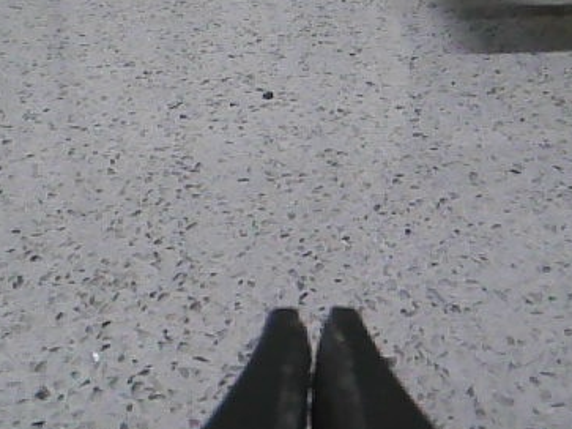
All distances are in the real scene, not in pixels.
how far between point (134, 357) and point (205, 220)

Approximately 4.7 centimetres.

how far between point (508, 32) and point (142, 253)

Approximately 17.3 centimetres.

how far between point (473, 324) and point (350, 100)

Approximately 10.1 centimetres.

